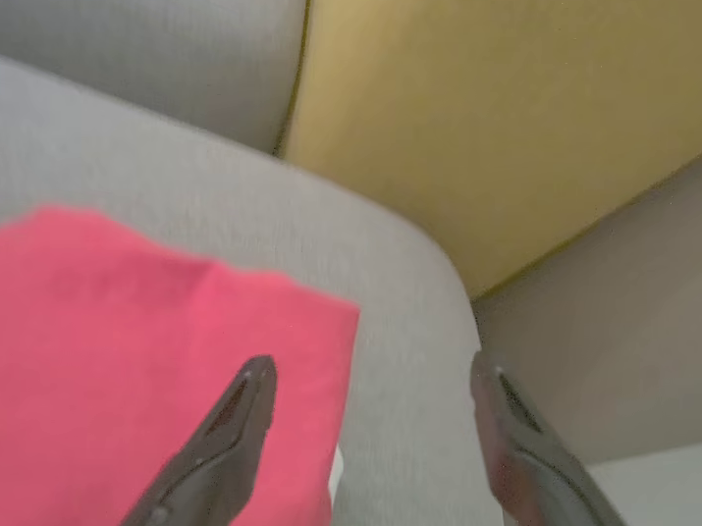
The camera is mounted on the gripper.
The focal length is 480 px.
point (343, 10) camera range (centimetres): 45.6
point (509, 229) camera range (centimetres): 47.7
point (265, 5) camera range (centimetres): 46.9
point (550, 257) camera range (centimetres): 54.0
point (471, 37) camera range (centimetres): 34.5
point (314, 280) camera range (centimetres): 30.0
